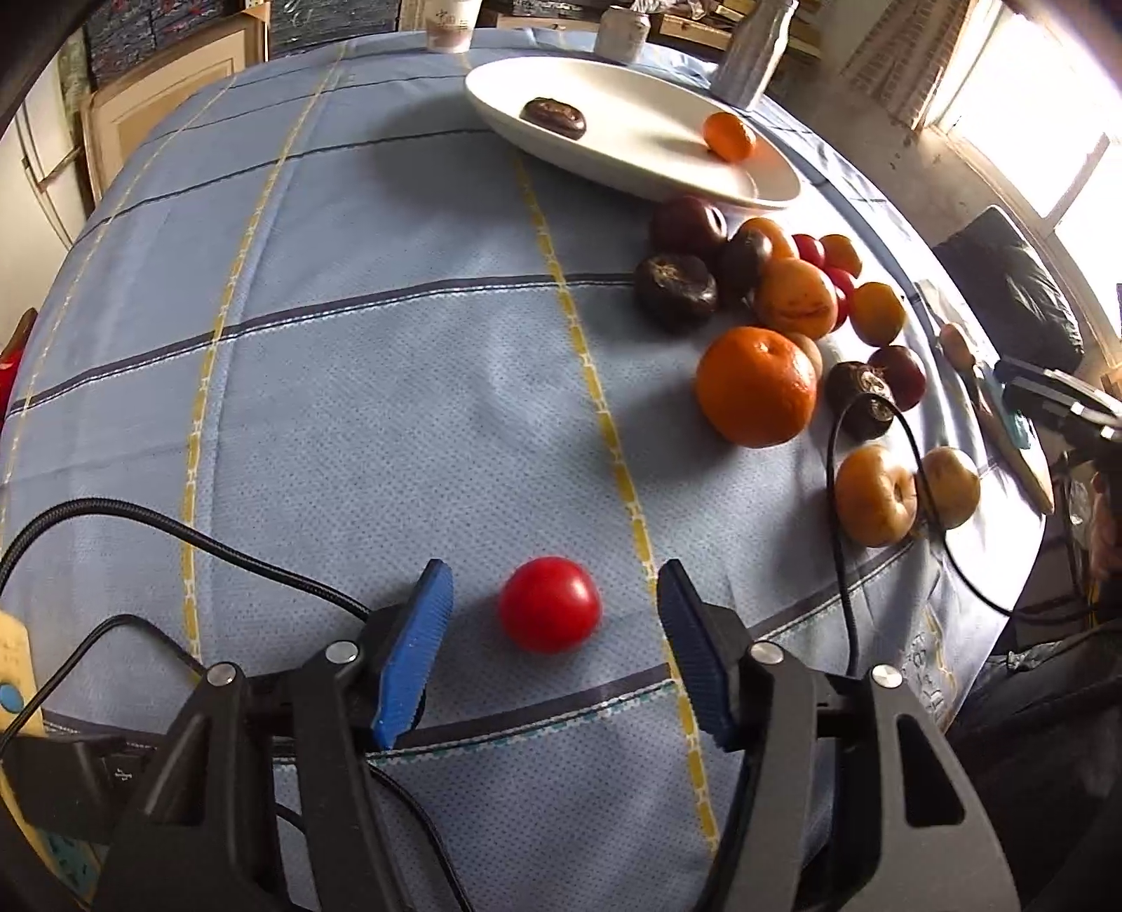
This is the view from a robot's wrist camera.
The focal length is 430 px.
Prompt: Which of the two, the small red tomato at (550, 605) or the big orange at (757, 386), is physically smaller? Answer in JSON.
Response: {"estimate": "small red tomato"}

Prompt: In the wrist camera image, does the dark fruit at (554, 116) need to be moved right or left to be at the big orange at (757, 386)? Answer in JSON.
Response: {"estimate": "right"}

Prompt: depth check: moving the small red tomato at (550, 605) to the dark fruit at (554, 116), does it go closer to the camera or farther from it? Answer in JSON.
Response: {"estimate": "farther"}

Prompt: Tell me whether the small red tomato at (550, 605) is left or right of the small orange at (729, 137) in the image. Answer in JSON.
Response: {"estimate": "left"}

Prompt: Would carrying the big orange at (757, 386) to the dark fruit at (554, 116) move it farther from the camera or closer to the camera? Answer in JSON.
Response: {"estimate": "farther"}

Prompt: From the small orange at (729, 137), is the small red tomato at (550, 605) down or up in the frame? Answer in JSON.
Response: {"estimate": "down"}

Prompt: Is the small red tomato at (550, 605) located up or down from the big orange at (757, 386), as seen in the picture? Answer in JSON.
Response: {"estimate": "down"}

